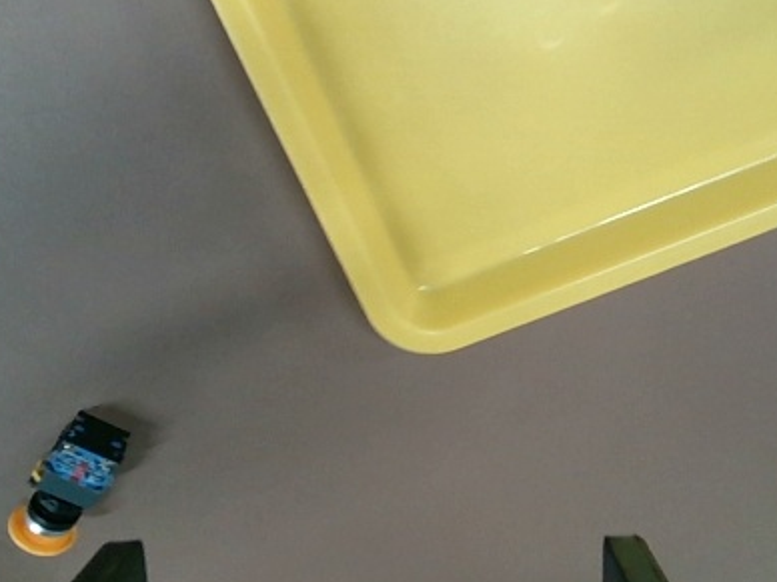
In the frame, is the tray located at <623, 47> to the right or to the left of the yellow-capped black button?
Right
If the robot picked up the yellow-capped black button and carried it over to the tray located at <623, 47>, would it move up or down in the image?
Up
Advancing 0.13 m: do the gripper fingertips pass the yellow-capped black button? True or false?
False
